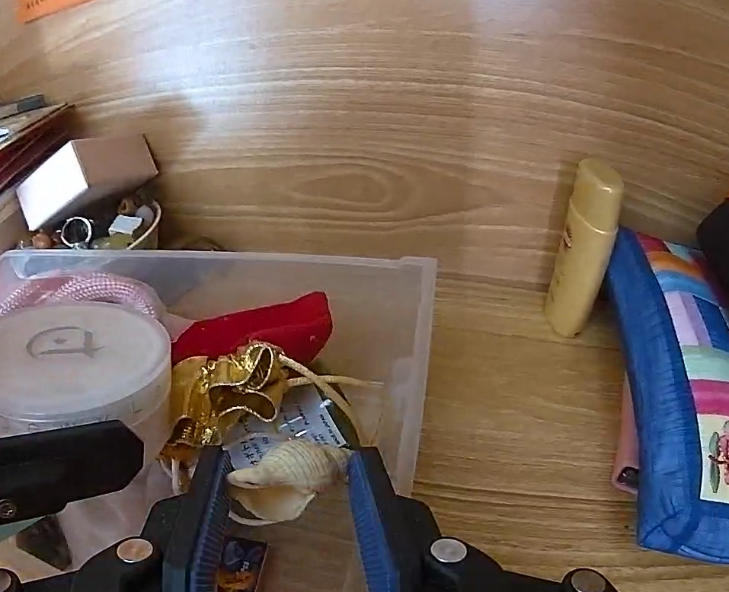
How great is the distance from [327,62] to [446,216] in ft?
0.40

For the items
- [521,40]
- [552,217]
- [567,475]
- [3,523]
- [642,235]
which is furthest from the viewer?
[552,217]

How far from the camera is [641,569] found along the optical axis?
159 mm

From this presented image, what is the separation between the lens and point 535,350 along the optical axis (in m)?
0.27

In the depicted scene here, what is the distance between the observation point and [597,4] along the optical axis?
0.20 meters

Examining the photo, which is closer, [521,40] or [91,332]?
[91,332]

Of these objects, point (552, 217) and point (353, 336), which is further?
point (552, 217)

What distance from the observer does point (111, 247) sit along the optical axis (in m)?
0.26

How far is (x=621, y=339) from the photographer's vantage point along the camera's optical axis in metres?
0.22

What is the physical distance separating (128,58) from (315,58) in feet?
0.42

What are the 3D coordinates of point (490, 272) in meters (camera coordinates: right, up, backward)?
(0.087, 0.017, -0.315)

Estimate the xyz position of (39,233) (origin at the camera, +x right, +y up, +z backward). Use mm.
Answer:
(-219, 49, -266)

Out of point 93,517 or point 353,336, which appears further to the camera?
point 353,336

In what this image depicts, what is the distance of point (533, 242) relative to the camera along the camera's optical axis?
0.968ft

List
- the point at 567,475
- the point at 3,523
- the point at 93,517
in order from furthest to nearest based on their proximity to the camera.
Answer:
the point at 567,475, the point at 93,517, the point at 3,523

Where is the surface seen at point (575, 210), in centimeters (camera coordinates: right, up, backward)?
(11.6, 4.8, -23.7)

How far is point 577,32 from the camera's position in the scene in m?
0.21

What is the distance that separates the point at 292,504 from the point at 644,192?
0.27m

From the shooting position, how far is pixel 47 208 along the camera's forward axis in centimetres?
25.0

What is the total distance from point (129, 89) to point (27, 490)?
290 millimetres

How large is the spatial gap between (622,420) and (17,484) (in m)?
0.25

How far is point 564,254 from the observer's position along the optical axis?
0.833 ft

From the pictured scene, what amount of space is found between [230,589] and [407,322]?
0.14 m
